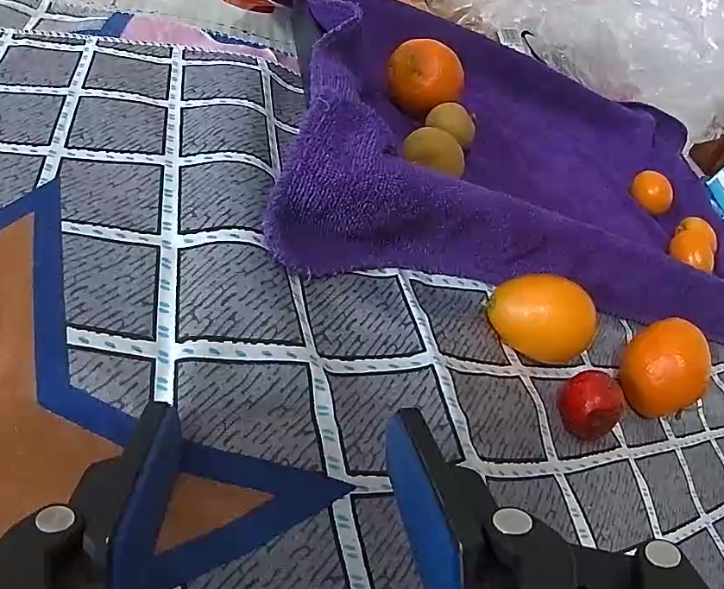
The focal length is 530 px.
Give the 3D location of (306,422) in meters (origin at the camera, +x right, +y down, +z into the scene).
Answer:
(-0.014, 0.033, 0.132)

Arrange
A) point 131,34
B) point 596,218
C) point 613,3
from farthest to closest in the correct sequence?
point 613,3 > point 596,218 > point 131,34

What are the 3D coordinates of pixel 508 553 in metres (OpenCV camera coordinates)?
(0.023, 0.038, 0.071)

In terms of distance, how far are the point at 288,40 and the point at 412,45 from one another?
79mm

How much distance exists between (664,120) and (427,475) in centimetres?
47.2

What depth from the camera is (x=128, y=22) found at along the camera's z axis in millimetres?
226

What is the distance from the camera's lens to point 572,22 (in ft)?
1.214

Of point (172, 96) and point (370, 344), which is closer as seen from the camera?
point (370, 344)

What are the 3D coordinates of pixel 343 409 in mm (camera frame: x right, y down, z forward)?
(-4, 31, 140)

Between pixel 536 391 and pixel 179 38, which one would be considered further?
pixel 179 38

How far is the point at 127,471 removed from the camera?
0.083 meters

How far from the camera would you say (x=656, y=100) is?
0.427m

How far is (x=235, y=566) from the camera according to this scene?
9.9 centimetres

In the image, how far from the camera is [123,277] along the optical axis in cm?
13.4

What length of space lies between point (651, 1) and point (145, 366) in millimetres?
444

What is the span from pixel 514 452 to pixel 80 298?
0.133 meters

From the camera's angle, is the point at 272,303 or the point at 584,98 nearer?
the point at 272,303

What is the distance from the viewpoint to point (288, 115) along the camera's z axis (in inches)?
8.91

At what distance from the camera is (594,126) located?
1.277 feet

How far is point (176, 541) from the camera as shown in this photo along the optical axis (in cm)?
9.8

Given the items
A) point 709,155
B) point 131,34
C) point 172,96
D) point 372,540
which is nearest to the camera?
point 372,540

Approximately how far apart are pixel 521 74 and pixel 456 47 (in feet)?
0.197

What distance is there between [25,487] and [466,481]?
0.291ft
